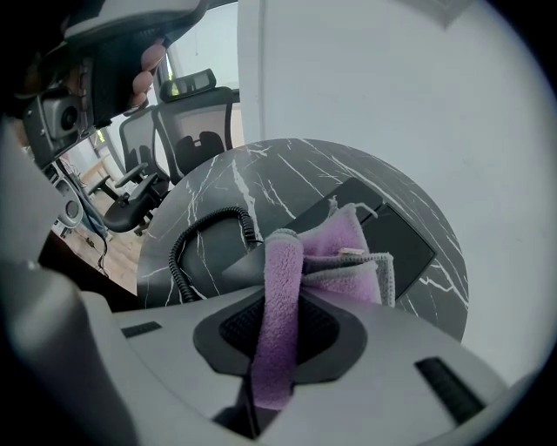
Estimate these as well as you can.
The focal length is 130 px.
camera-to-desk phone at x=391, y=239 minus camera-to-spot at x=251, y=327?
~2.6 centimetres

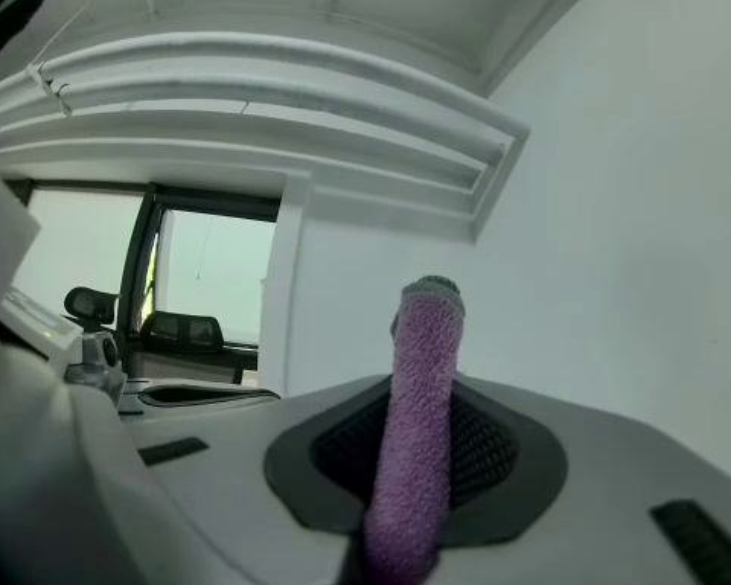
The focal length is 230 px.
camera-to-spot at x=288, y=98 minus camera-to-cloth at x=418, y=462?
~68.9 centimetres

